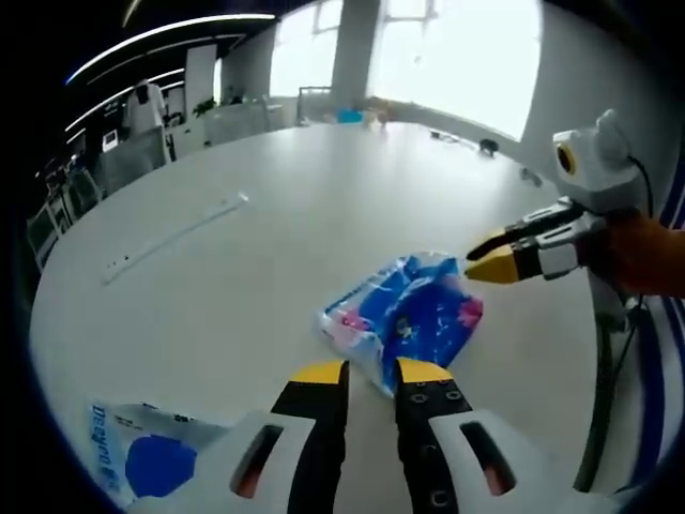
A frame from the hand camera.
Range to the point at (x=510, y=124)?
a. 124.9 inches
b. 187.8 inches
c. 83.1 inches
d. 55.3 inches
d
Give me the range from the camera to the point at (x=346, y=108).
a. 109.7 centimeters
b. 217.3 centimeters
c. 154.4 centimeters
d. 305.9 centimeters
c
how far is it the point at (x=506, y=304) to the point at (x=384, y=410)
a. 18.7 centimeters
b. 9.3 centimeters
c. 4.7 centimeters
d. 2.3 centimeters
a
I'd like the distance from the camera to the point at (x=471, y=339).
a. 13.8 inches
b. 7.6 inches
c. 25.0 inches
b
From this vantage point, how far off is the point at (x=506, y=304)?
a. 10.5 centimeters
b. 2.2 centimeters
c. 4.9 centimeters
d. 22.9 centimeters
d
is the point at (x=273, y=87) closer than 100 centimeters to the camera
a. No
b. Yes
a
